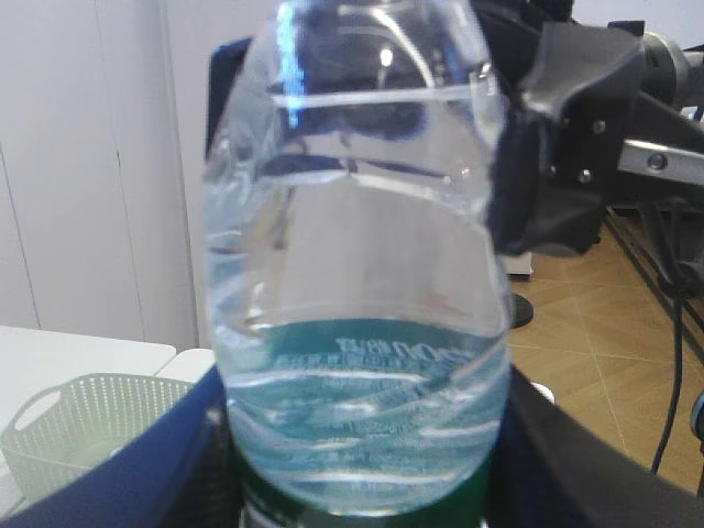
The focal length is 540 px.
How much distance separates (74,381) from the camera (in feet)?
2.190

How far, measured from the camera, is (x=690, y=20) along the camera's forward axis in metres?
2.488

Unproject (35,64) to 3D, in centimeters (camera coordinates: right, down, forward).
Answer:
(-74.6, -42.5, 128.0)

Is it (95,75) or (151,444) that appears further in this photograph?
(95,75)

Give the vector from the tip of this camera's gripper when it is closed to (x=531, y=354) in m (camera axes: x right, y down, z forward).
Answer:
(0.713, 0.408, 2.061)

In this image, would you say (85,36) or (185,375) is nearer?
(185,375)

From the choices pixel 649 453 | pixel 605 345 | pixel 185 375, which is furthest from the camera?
pixel 605 345

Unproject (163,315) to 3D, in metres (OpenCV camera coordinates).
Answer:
(-0.682, 0.250, 1.943)

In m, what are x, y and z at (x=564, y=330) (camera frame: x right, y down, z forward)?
(0.918, 0.371, 2.365)

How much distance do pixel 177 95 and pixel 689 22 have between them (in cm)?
229.3

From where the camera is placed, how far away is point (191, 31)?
5.529ft

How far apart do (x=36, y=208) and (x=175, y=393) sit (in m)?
0.907

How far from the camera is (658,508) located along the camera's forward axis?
6.4 centimetres

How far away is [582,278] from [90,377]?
8.916ft

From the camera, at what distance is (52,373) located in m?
0.850

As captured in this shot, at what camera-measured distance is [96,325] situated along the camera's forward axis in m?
1.600

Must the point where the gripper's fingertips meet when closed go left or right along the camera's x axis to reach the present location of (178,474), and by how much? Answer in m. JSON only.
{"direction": "left", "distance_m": 0.026}

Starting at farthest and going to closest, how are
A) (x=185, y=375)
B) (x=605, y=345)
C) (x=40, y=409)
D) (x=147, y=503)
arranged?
1. (x=605, y=345)
2. (x=185, y=375)
3. (x=40, y=409)
4. (x=147, y=503)

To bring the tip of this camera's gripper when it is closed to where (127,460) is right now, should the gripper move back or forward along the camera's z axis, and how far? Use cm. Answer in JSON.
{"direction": "back", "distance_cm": 4.3}

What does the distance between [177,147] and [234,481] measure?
1907 millimetres

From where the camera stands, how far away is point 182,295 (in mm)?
2051

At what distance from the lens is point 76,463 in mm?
654

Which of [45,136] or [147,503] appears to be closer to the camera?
[147,503]

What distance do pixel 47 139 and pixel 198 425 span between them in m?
1.476

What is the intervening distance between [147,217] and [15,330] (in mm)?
833

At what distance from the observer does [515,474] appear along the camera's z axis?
0.291 feet

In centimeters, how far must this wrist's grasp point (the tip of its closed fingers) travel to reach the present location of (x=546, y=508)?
5.2
